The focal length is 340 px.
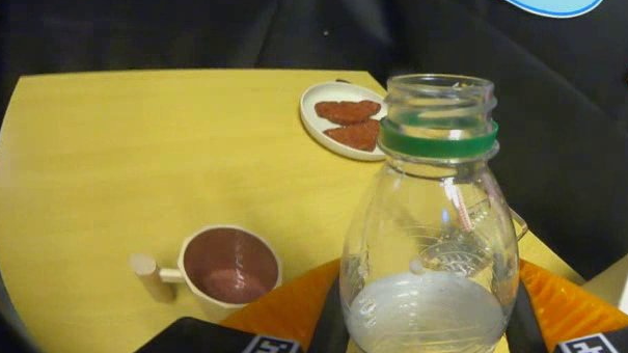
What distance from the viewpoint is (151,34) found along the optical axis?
848mm

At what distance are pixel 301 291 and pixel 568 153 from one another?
1.691 ft

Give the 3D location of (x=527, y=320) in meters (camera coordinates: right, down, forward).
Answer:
(0.060, 0.056, 0.083)

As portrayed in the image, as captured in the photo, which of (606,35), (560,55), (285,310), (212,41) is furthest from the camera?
(212,41)

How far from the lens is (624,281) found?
0.23 meters

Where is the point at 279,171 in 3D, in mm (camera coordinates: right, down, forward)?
(-50, -6, 489)

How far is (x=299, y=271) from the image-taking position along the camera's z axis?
368 millimetres

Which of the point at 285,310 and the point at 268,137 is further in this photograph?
the point at 268,137

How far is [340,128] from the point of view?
1.857 feet

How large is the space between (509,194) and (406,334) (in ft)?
1.84

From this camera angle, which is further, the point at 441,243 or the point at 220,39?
the point at 220,39

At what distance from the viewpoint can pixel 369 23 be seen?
770 millimetres

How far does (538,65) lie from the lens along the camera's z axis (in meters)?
0.43

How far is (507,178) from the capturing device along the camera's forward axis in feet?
1.78

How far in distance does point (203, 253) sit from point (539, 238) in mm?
549

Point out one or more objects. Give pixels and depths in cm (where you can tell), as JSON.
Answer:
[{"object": "white cup", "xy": [228, 267], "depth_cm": 31.6}, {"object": "clear plastic bottle", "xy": [430, 237]}, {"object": "oval plate", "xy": [314, 123], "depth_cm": 57.3}, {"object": "yellow wooden table", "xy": [104, 154]}]

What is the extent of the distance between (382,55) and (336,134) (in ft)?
1.14

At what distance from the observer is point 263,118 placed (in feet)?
1.90
